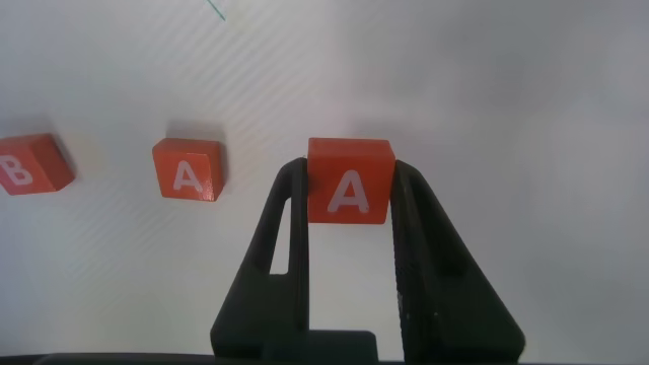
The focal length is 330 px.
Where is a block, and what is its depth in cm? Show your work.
Pixel: (350, 163)
Opposite edges: (349, 222), (351, 139)
Size in the image = √((351 - 349)² + (222 - 139)²) = 83 px
Real size ≈ 3.1 cm
Depth = focal length × real size / size in the image = 330 × 3.1 / 83 = 12.3 cm
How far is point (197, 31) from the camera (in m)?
0.148
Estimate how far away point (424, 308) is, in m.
0.072
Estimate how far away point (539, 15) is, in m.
0.136
